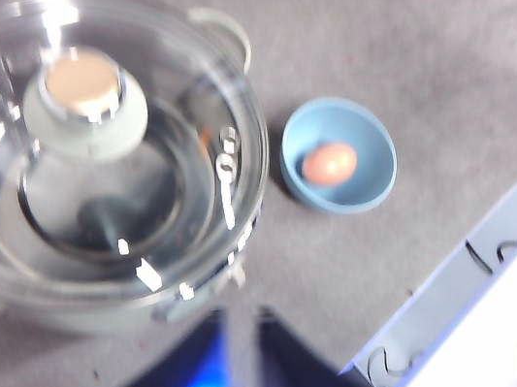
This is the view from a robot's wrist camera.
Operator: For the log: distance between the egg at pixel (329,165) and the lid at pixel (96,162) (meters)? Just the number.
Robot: 0.242
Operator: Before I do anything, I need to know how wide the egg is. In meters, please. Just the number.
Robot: 0.053
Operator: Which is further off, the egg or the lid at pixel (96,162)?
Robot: egg
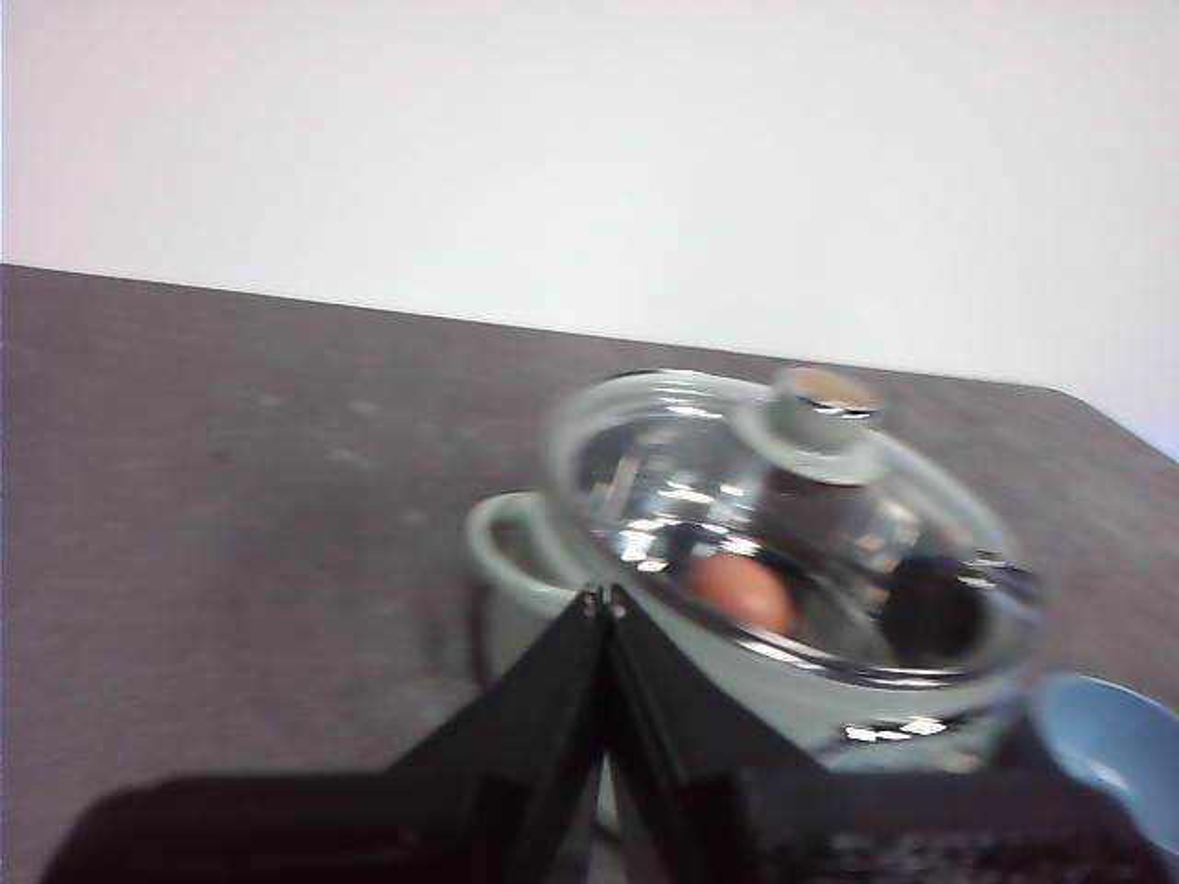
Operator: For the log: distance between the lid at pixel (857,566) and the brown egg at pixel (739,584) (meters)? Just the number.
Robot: 0.092
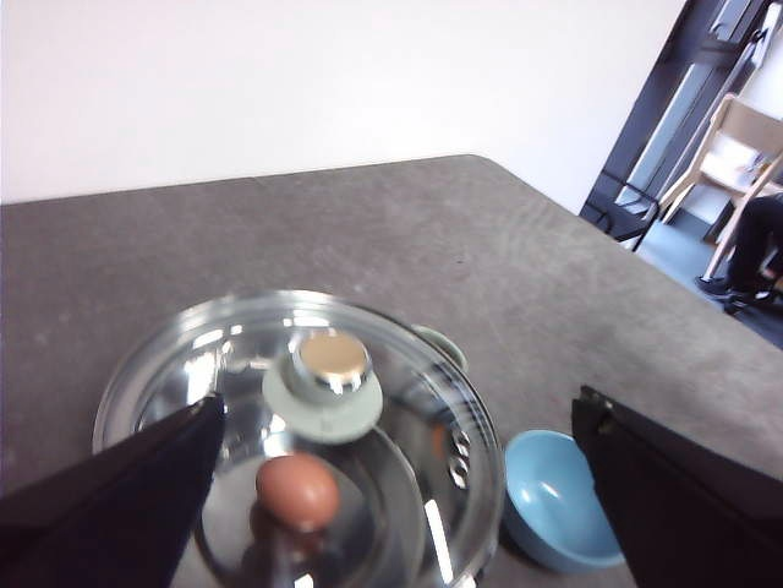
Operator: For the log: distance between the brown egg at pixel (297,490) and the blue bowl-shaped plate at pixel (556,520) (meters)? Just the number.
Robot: 0.244
